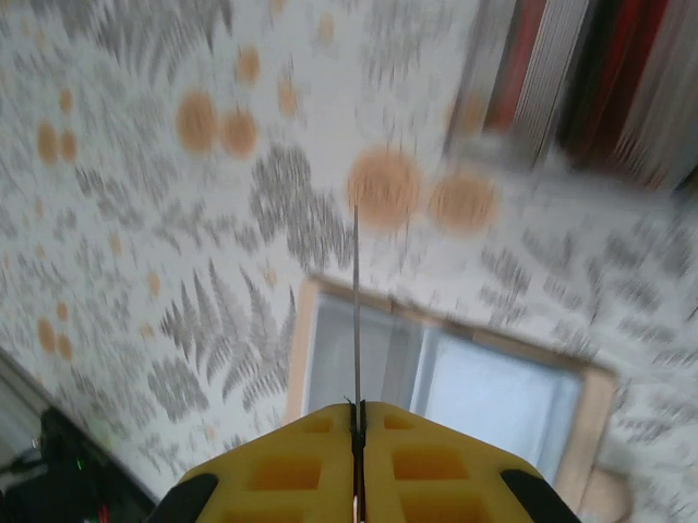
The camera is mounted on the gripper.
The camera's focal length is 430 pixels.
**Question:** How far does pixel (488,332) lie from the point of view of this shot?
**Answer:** 19.5 centimetres

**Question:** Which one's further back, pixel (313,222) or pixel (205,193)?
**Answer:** pixel (205,193)

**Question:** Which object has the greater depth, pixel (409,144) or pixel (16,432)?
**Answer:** pixel (16,432)

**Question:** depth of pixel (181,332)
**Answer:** 32.1 centimetres

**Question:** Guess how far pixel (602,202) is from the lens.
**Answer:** 16.4 centimetres

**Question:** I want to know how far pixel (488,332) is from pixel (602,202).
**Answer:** 7.3 centimetres

